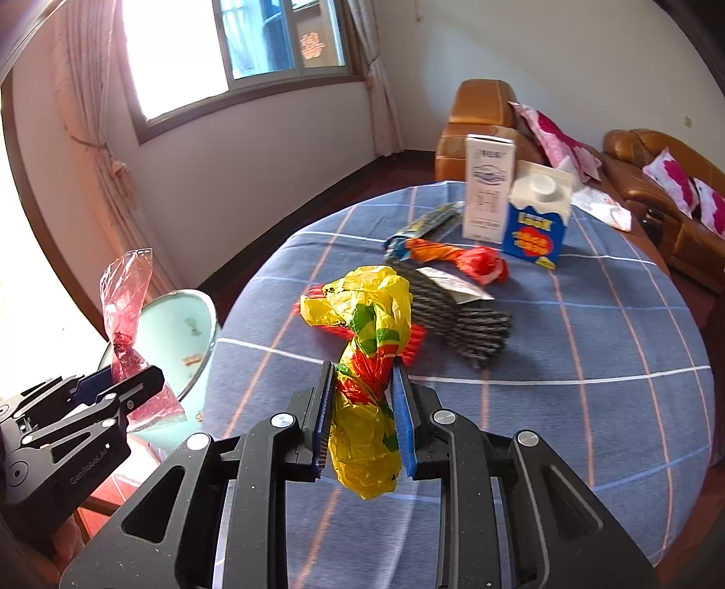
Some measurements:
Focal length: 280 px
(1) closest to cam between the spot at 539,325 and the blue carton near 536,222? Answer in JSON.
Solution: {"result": "spot at 539,325"}
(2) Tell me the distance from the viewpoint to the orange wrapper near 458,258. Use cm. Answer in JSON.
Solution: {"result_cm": 26.9}
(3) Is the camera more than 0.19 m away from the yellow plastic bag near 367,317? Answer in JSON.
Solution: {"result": false}
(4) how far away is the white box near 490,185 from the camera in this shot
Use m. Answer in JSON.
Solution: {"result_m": 0.277}
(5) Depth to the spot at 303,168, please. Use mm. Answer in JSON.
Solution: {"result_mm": 1633}
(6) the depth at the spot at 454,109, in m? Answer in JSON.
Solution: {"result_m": 1.052}
